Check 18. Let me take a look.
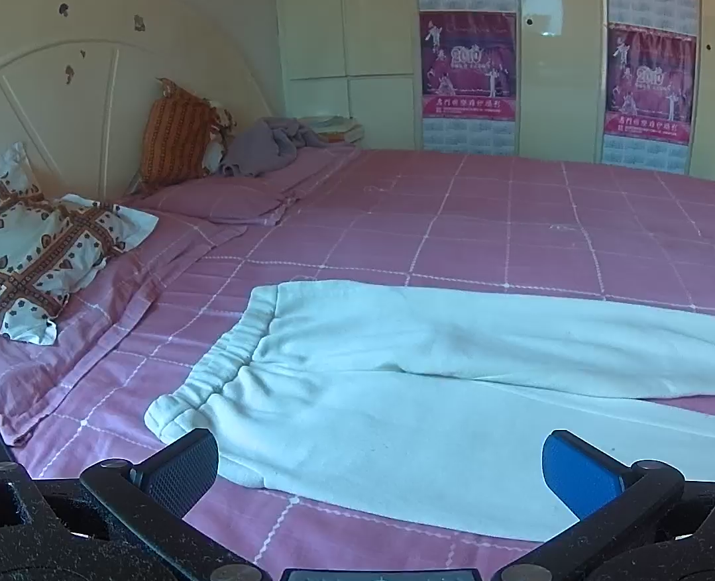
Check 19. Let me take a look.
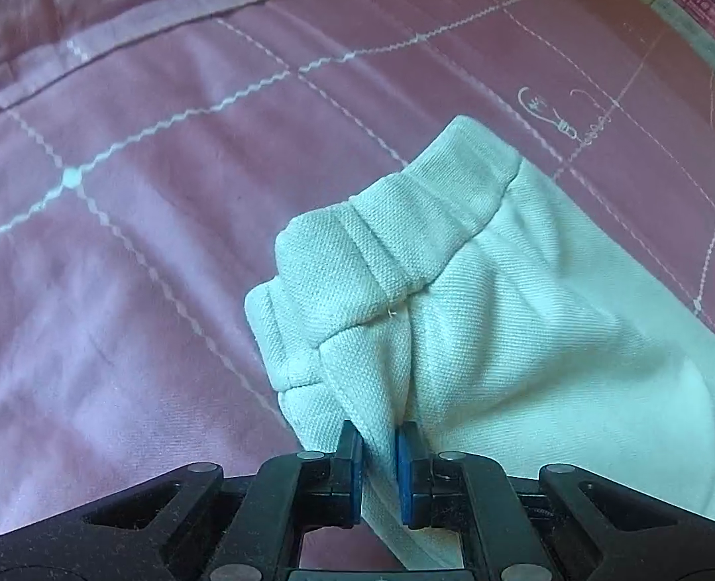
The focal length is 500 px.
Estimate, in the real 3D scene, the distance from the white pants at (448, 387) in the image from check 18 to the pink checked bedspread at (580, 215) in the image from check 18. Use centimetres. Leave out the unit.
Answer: 66
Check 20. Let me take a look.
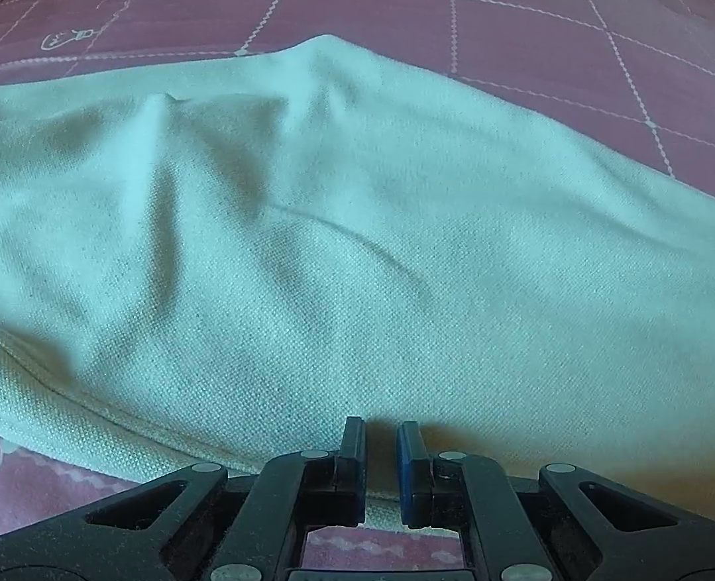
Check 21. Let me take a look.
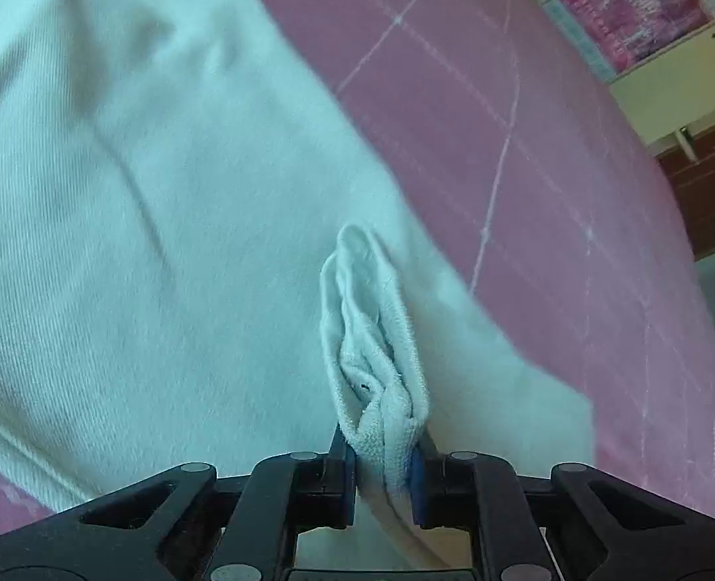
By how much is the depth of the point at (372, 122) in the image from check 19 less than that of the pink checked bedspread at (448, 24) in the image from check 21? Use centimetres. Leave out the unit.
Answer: 19
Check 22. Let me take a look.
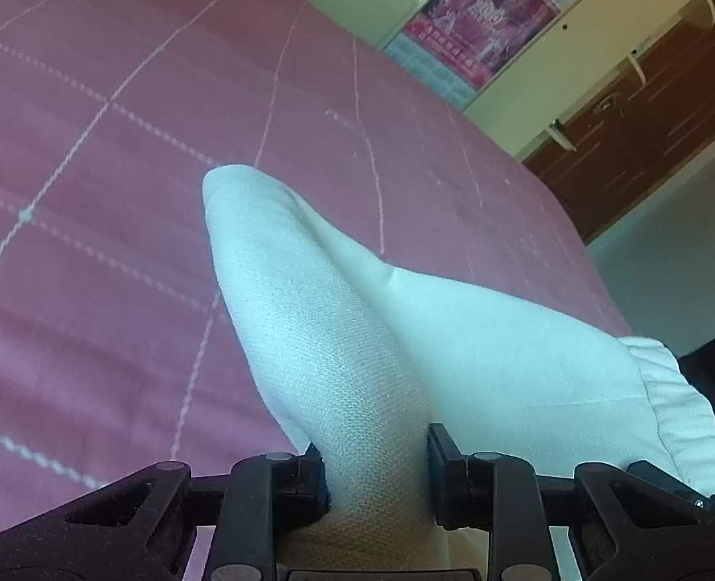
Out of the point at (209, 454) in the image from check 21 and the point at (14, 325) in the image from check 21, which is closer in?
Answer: point at (14, 325) in the image from check 21
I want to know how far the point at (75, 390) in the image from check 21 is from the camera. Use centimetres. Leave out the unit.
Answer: 14
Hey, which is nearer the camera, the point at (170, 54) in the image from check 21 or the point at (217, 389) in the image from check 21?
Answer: point at (217, 389) in the image from check 21
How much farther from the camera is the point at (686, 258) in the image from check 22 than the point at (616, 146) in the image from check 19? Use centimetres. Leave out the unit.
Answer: 211
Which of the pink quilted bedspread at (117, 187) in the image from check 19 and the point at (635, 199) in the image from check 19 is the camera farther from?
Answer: point at (635, 199) in the image from check 19
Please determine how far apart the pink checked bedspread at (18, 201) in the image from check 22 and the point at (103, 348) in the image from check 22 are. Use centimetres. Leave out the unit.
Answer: 12
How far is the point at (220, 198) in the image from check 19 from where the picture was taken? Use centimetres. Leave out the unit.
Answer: 21
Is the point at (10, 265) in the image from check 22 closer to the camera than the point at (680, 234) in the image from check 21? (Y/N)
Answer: Y.
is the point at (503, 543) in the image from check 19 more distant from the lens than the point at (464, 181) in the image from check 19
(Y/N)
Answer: N.
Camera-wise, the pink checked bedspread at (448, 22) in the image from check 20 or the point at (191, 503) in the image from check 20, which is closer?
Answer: point at (191, 503) in the image from check 20
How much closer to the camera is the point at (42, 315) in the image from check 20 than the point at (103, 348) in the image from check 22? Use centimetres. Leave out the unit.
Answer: 9
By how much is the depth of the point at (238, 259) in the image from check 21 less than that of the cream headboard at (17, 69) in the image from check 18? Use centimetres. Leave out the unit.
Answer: 60
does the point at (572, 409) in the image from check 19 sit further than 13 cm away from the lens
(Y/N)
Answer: Y.
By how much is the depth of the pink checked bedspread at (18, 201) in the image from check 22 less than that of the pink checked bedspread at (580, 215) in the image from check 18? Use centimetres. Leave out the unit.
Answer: 74
